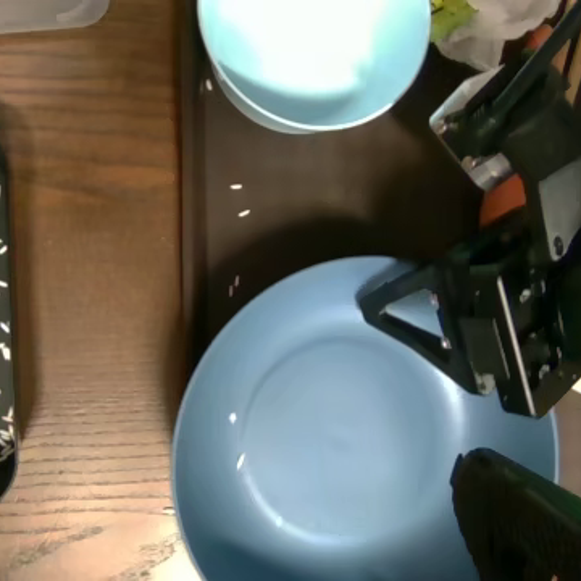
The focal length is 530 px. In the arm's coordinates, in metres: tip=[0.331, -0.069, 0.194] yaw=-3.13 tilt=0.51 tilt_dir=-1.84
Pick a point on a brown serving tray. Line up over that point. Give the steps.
Brown serving tray: at (352, 192)
Going straight down, the gripper lands at: (158, 363)
Error right in the picture ≈ 0.111 m
Error up in the picture ≈ 0.099 m
Picture right, in the arm's axes = (cos(yaw), sin(yaw)) = (cos(-3.13), sin(-3.13)) = (-1.000, -0.012)
Picture up, in the arm's axes = (-sin(yaw), cos(yaw)) = (0.012, -1.000)
Move = error right × picture right + error up × picture up = 0.111 × (-1.000, -0.012) + 0.099 × (0.012, -1.000) = (-0.110, -0.100) m
Target = tip + move = (0.331, -0.069) + (-0.110, -0.100) = (0.221, -0.169) m
Length of the move = √((-0.110)² + (-0.100)²) = 0.149 m
Lined up before the move (within 0.02 m)? 0.149 ≥ 0.02, so no
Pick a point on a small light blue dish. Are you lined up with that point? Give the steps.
Small light blue dish: at (328, 426)
Going straight down, the gripper lands at: (158, 363)
Error right in the picture ≈ 0.098 m
Error up in the picture ≈ -0.036 m
Picture right, in the arm's axes = (cos(yaw), sin(yaw)) = (cos(-3.13), sin(-3.13)) = (-1.000, -0.012)
Picture up, in the arm's axes = (-sin(yaw), cos(yaw)) = (0.012, -1.000)
Move = error right × picture right + error up × picture up = 0.098 × (-1.000, -0.012) + (-0.036) × (0.012, -1.000) = (-0.098, 0.035) m
Target = tip + move = (0.331, -0.069) + (-0.098, 0.035) = (0.233, -0.034) m
Length of the move = √((-0.098)² + 0.035²) = 0.104 m
Lined up (within 0.02 m)? 0.104 ≥ 0.02, so no
